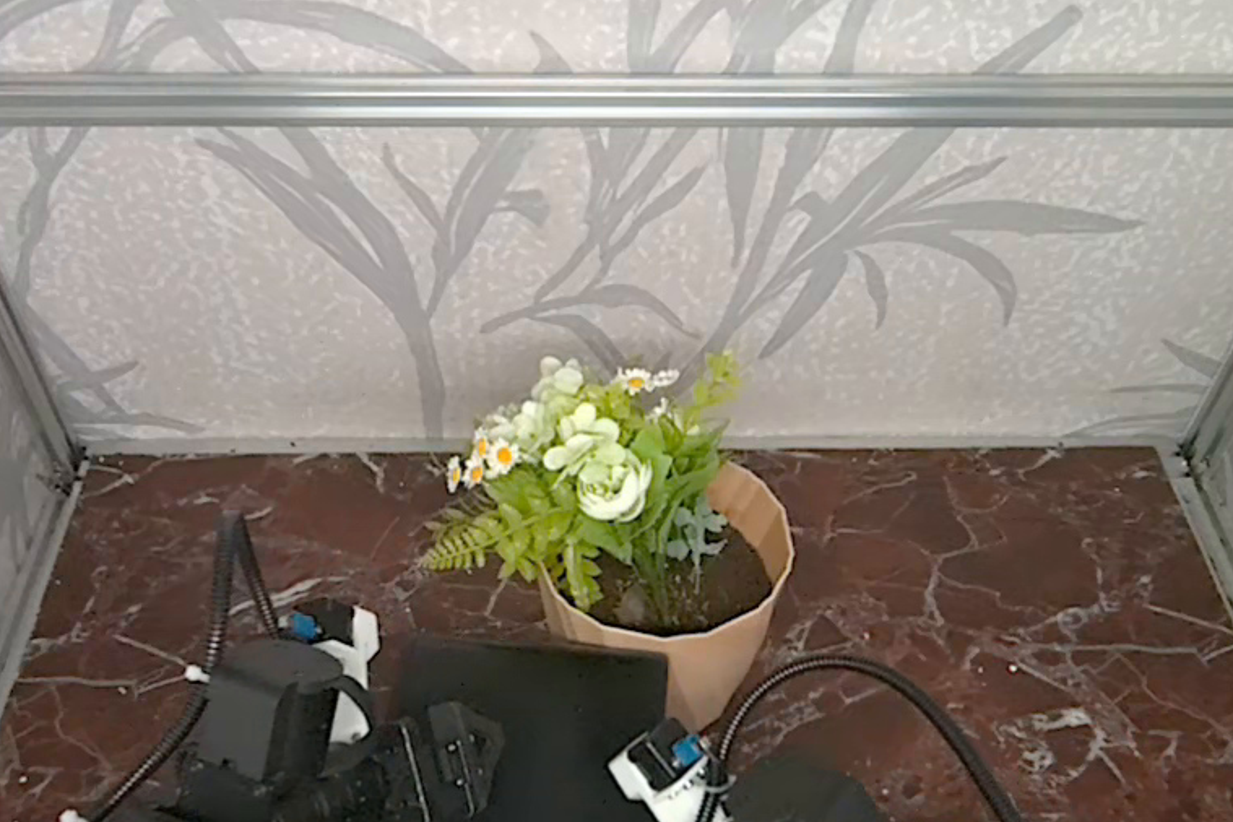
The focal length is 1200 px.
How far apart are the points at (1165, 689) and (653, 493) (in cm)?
55.2
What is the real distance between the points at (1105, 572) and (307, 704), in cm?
82.3
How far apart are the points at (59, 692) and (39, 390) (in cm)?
32.6
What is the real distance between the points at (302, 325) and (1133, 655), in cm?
83.2
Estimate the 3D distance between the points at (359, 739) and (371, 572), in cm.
48.6
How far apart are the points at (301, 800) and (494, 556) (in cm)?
22.2
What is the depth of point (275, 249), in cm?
109.3
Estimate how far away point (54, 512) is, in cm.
123.8
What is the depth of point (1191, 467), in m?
1.257
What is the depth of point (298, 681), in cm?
60.3
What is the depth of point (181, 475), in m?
1.215
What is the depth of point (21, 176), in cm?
102.7
